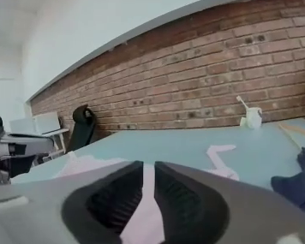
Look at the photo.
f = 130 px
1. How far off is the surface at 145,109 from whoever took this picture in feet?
Around 3.0 feet
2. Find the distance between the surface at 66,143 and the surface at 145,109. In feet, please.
Around 4.7 feet
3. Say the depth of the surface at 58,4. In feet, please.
Around 3.2 feet
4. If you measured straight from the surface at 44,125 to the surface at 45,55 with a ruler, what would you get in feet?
Around 3.2 feet
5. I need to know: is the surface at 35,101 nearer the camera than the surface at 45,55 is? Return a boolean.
False
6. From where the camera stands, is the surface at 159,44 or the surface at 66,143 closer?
The surface at 159,44
